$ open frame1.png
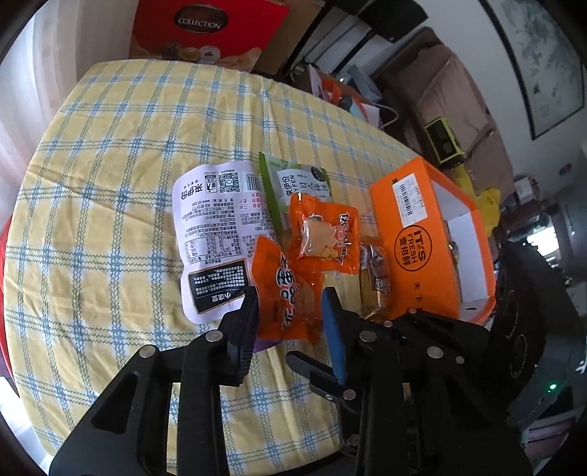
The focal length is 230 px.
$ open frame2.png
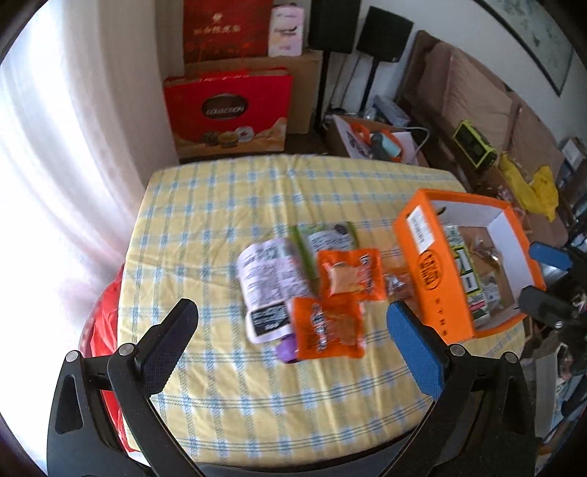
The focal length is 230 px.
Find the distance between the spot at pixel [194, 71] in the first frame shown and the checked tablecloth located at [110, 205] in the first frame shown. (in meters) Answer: 0.177 metres
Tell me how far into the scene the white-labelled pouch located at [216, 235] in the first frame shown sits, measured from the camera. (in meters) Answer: 0.126 metres
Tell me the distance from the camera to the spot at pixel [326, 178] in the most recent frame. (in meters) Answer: 0.327 metres
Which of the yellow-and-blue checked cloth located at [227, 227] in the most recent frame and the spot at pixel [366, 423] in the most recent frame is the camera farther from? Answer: the yellow-and-blue checked cloth located at [227, 227] in the most recent frame
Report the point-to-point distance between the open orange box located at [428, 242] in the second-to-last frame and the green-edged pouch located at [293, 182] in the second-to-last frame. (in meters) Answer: 0.132 metres
